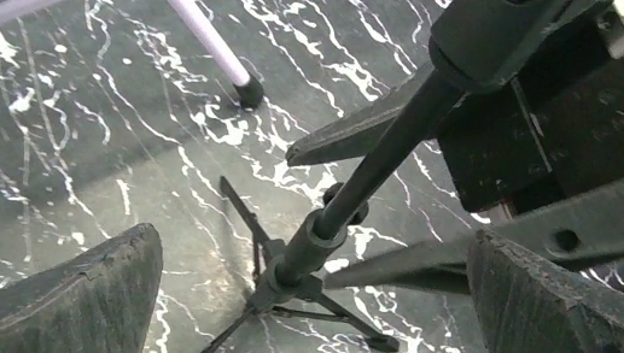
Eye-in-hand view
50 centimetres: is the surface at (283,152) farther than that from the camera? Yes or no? no
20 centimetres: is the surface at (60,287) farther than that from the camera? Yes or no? no
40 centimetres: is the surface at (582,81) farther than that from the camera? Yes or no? no
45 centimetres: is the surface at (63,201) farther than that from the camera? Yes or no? no
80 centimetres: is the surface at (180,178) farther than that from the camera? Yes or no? no
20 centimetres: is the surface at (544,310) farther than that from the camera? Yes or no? no
